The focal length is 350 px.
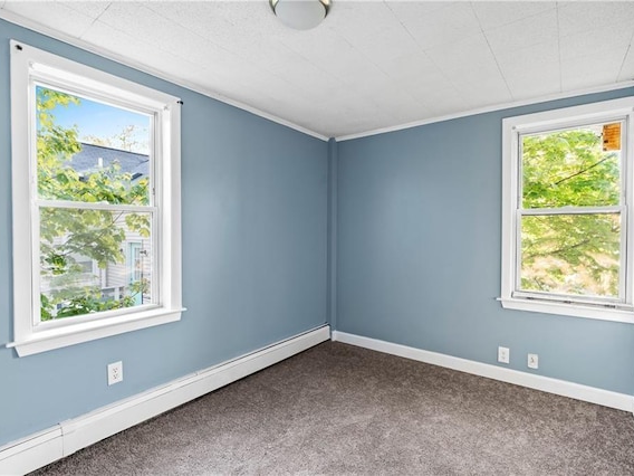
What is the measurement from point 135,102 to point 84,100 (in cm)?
31

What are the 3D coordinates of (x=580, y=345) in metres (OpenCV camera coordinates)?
(2.07, 0.84, 2.72)

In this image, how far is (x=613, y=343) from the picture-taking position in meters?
2.59

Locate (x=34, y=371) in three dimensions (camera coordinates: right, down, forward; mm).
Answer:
(-1567, 739, 1930)

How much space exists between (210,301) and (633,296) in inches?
126

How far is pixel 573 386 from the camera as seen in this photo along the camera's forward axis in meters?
2.73

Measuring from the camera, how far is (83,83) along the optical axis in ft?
7.07

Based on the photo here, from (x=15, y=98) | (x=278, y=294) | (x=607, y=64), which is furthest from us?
(x=278, y=294)

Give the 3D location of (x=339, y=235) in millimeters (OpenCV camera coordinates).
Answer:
(275, -33, 4163)

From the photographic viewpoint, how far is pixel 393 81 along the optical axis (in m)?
2.55

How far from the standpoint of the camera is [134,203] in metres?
2.49

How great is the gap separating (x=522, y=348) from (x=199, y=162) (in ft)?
10.2

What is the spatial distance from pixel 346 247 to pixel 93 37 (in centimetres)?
295

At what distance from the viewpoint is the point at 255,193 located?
128 inches

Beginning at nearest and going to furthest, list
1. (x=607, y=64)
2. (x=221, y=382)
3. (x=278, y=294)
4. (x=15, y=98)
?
(x=15, y=98)
(x=607, y=64)
(x=221, y=382)
(x=278, y=294)

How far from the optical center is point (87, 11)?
1762 mm

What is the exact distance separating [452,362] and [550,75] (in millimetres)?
2526

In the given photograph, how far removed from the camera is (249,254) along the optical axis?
3.21 m

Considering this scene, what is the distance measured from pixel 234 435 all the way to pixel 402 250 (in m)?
2.33

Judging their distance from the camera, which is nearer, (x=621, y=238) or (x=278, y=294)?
(x=621, y=238)

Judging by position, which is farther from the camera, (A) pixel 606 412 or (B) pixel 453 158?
(B) pixel 453 158

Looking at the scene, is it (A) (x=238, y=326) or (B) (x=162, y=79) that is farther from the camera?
(A) (x=238, y=326)

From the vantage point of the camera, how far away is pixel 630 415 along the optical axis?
97.4 inches
